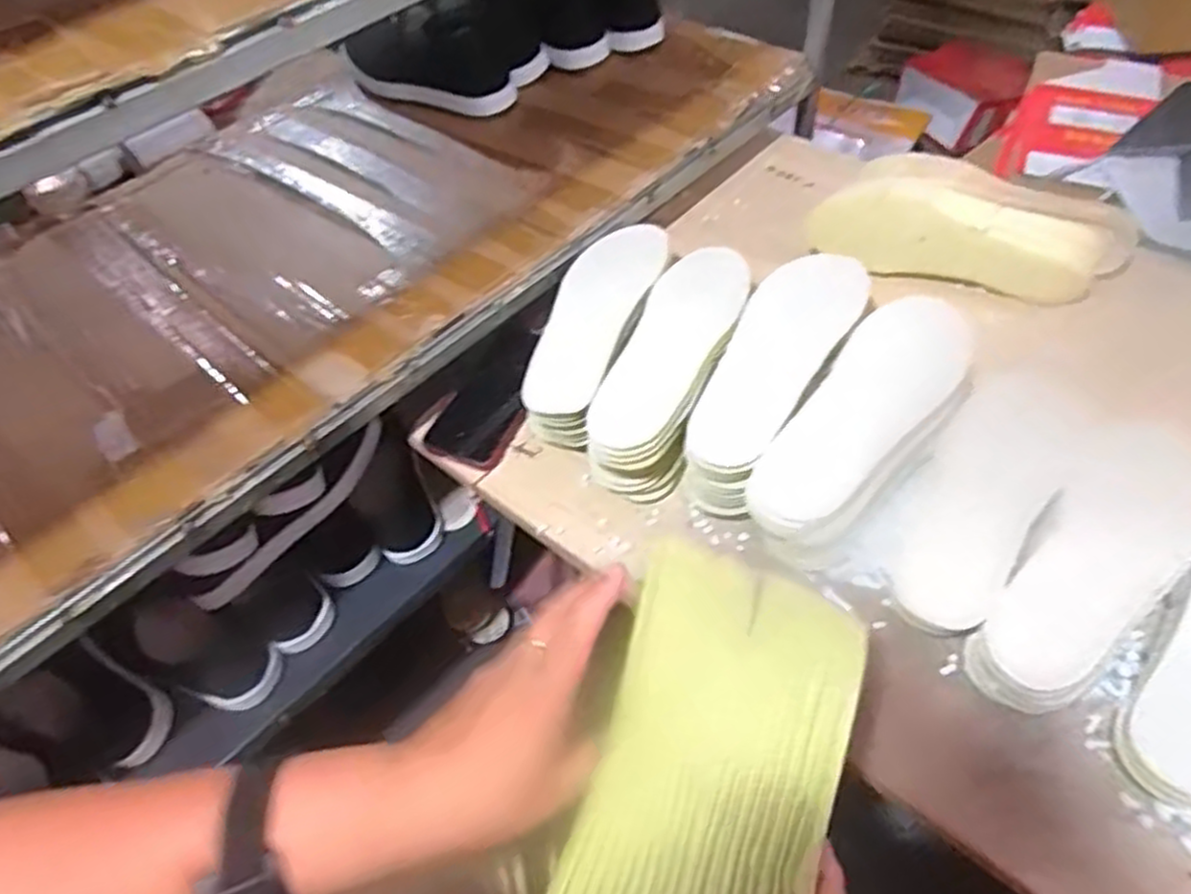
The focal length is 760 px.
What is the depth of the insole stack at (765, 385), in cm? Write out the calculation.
Endpoints: (842, 256), (696, 508)
Real span ≈ 25.1 cm
Span in pixels = sqrt((842 - 696)^2 + (508 - 256)^2) = 291 px
Distance from the camera = focal length * real span / span in pixels = 760 * 25.1 / 291 = 65.6 cm
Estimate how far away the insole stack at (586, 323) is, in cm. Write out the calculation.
Endpoints: (639, 224), (542, 441)
Real span ≈ 22.6 cm
Span in pixels = sqrt((639 - 542)^2 + (441 - 224)^2) = 238 px
Distance from the camera = focal length * real span / span in pixels = 760 * 22.6 / 238 = 72.2 cm
